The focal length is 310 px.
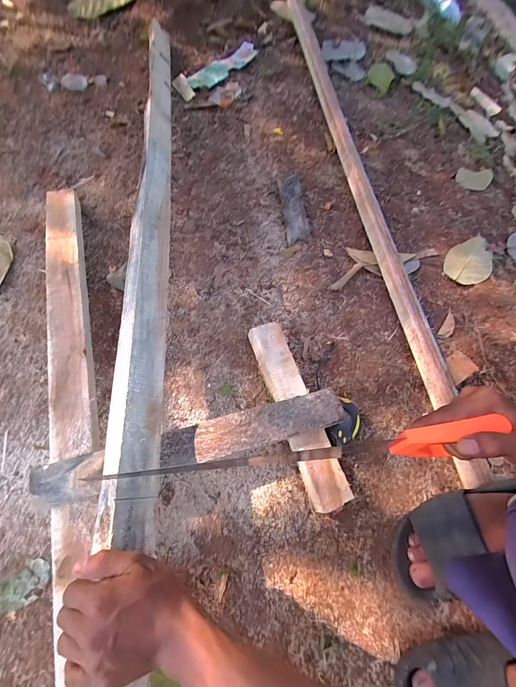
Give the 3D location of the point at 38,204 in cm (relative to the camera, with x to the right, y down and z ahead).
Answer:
(-50.4, -31.9, 70.8)

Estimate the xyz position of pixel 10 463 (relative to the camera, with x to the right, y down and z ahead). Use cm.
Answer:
(-40.4, 19.6, 50.3)

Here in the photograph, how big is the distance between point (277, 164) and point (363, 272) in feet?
1.234

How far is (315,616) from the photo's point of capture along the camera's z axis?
1.465ft

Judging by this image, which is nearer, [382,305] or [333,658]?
[333,658]

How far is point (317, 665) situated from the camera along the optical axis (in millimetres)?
426

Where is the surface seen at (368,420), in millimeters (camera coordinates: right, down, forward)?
(201, 139, 560)

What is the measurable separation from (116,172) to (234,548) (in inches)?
33.23

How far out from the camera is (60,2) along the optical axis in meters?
1.002

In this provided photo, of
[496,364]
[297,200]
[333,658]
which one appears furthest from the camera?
[297,200]

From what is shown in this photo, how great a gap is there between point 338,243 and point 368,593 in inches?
25.96

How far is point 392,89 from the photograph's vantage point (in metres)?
1.050

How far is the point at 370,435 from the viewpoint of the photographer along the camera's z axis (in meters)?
0.552

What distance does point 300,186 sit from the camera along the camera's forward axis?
2.508 feet

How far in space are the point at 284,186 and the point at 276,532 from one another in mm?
722

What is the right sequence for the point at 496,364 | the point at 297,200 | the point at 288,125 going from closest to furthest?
the point at 496,364, the point at 297,200, the point at 288,125

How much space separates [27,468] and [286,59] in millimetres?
1312

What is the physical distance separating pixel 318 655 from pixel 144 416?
413 millimetres

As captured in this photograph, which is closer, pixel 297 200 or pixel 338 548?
pixel 338 548

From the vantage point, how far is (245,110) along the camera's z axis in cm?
88.1

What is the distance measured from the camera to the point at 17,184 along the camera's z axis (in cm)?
71.8

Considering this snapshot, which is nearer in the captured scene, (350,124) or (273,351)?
(273,351)

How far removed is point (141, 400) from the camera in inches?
16.18
